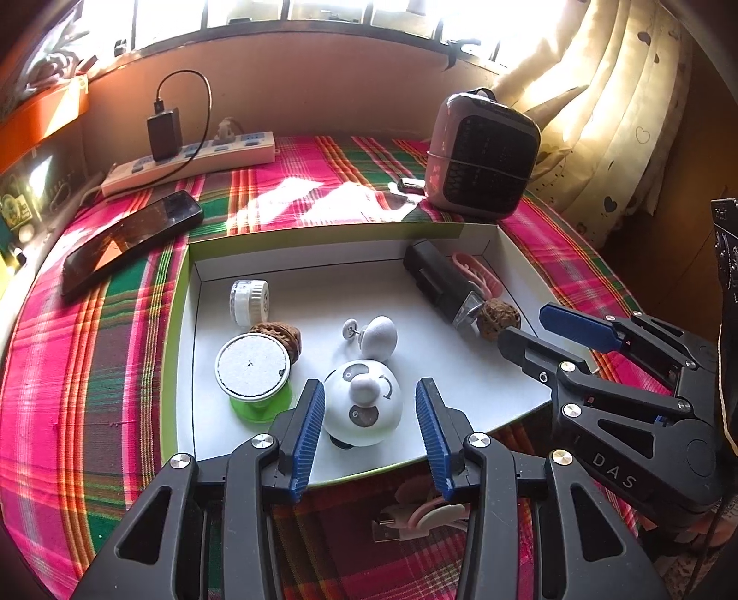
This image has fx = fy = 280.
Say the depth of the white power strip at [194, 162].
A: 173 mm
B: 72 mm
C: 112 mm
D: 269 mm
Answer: D
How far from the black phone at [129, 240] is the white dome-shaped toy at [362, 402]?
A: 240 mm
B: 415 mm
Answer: A
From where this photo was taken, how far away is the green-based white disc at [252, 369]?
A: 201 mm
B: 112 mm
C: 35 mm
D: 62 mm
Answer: B
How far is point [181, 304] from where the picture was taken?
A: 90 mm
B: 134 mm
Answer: B
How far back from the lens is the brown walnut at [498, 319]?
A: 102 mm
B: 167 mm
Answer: B
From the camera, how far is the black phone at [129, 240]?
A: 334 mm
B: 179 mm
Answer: B
